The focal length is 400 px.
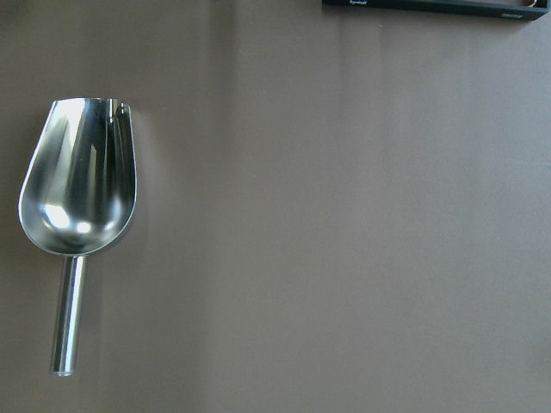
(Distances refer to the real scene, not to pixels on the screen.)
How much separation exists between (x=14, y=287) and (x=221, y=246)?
7.65 inches

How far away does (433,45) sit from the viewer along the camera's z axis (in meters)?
0.374

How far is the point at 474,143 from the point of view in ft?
1.225

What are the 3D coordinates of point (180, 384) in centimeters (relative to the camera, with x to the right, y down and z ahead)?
(-8.8, 16.4, 36.5)

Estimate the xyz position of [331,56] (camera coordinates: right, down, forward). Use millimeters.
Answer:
(52, -140, 373)

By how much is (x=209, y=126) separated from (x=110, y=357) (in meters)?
0.231

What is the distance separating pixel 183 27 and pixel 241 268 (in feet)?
0.758

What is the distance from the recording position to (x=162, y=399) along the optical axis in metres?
0.365

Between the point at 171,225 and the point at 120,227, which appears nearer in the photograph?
the point at 120,227

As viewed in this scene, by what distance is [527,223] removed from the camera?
1.223 feet

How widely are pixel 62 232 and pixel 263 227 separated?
0.564 feet

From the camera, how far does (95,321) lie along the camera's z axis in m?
0.365

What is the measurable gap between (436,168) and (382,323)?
154mm

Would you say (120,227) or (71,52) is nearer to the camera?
(120,227)

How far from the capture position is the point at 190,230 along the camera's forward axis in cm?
36.8

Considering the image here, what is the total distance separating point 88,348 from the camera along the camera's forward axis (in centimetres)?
36.5

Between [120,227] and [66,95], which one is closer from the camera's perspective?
[120,227]

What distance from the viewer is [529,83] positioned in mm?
375

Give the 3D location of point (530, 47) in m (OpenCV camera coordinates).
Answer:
(0.241, -0.150, 0.376)

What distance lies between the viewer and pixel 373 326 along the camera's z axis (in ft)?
1.210

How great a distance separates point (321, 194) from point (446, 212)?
0.118m
